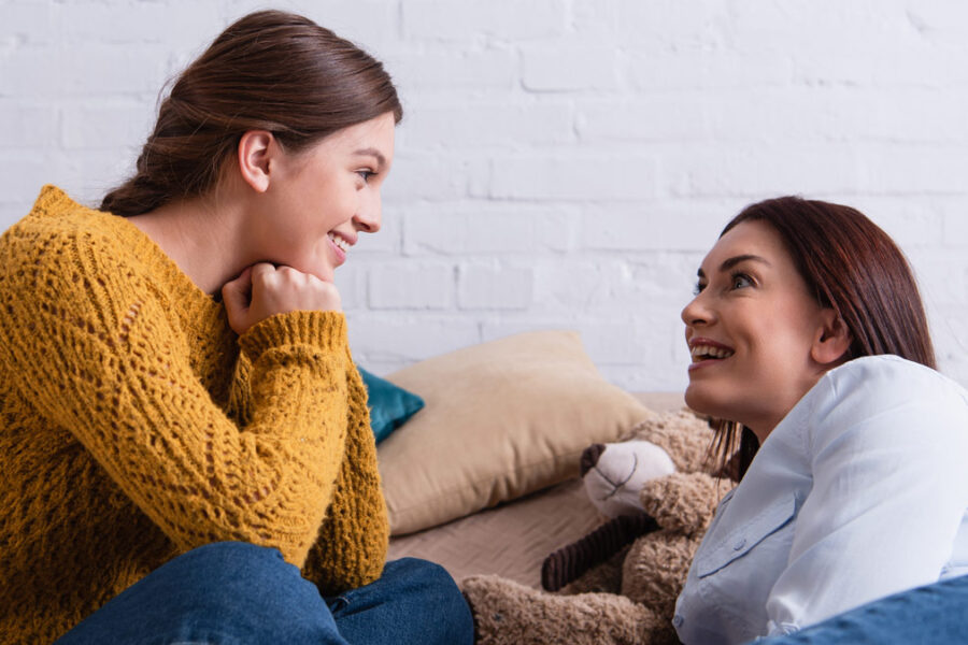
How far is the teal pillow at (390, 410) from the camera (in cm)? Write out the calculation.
Edge pixels: (360, 367), (377, 444)
Real size: about 13.8 cm
Size in pixels = sqrt((377 - 360)^2 + (444 - 367)^2) = 79 px
Focal length: about 900 px
Distance = focal length * real size / size in pixels = 900 * 13.8 / 79 = 157.2 cm
